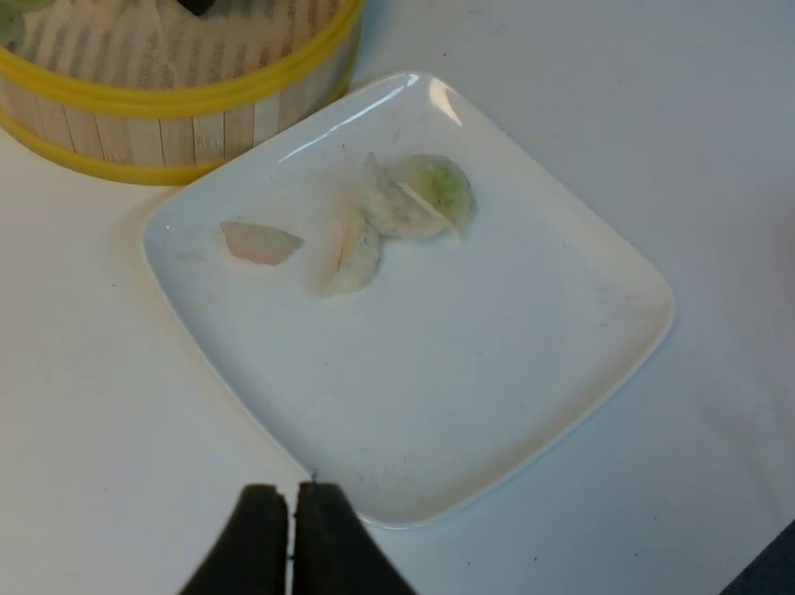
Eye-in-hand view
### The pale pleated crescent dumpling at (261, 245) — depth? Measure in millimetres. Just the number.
484

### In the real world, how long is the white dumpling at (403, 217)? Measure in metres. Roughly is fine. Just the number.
0.05

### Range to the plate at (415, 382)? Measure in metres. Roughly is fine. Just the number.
0.45

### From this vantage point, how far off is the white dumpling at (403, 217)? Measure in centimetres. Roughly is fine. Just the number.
50

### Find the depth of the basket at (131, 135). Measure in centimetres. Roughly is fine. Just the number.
47

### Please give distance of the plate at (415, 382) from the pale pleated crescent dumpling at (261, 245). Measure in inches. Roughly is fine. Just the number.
5

